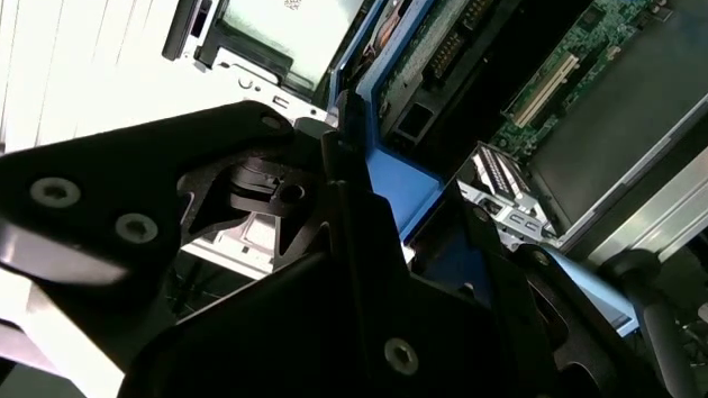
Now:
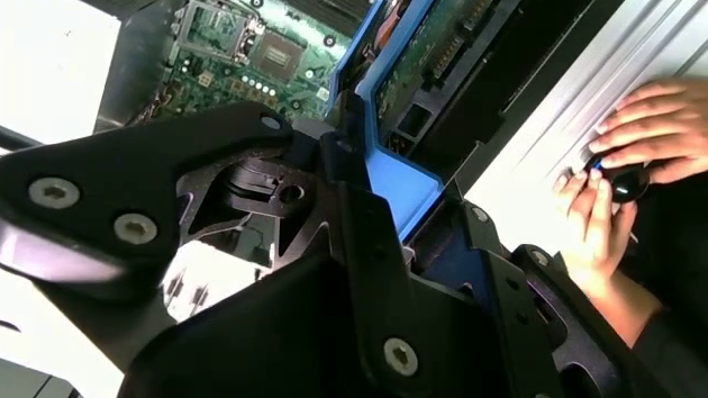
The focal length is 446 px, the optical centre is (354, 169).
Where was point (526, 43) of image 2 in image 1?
moved
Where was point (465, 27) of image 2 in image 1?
moved
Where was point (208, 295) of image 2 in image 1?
hidden
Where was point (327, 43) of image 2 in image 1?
out of view
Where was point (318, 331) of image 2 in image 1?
on the gripper
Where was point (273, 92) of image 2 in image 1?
hidden
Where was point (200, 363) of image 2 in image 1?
on the gripper
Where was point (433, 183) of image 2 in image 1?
moved
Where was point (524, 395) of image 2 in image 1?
on the gripper
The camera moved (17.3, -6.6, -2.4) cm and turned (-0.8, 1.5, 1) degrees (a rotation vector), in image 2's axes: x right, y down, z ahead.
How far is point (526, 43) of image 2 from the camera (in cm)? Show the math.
Match in image 1: it moved, so can't triangulate
Depth by eye ≈ 12.0 cm
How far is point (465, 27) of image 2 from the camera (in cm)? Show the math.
Match in image 1: it moved, so can't triangulate
Depth by eye ≈ 12.2 cm
